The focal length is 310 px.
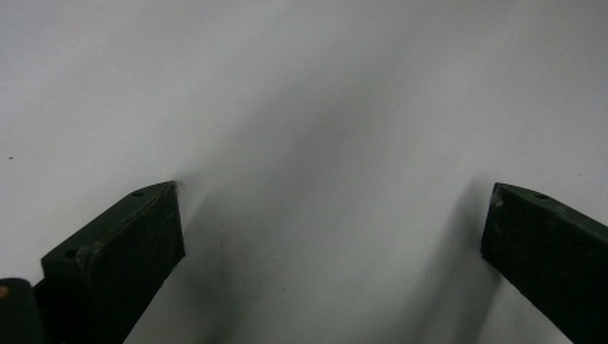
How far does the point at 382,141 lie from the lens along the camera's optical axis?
0.347 ft

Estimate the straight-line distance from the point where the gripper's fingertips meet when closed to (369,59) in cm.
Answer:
5.1

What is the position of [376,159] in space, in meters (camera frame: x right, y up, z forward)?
(0.024, 0.004, 0.104)

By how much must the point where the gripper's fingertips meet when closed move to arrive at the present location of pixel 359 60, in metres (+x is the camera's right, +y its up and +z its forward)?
(0.011, 0.049, 0.001)

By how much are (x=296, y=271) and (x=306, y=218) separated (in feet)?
0.054

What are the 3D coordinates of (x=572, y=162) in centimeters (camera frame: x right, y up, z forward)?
(9.0, 0.3, 10.3)

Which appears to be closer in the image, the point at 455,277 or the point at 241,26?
the point at 455,277

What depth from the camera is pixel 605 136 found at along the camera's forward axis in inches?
4.16

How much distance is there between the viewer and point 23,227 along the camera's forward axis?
0.324ft

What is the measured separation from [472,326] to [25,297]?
10.4 centimetres

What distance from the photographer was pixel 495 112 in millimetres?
109

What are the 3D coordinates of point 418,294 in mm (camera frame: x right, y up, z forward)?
(34, -36, 92)

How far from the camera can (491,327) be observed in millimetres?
89

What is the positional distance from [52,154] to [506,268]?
0.473 feet

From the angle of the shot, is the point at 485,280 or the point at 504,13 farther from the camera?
the point at 504,13

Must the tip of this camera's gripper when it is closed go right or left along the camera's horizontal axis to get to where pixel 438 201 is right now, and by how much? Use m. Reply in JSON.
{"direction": "right", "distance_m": 0.033}

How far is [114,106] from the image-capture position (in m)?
0.111

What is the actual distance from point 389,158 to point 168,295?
0.267 feet

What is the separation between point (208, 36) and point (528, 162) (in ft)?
0.403

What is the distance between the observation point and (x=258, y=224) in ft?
0.323

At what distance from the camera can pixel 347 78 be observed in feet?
0.370

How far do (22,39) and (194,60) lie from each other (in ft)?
0.225

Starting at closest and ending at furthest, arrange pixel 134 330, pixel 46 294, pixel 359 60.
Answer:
pixel 46 294 → pixel 134 330 → pixel 359 60

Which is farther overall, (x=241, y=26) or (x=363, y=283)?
(x=241, y=26)

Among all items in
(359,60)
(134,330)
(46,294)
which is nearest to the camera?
(46,294)

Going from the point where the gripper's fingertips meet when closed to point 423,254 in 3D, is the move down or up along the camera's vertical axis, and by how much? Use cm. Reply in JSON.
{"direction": "down", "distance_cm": 1.8}

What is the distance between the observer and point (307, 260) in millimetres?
95
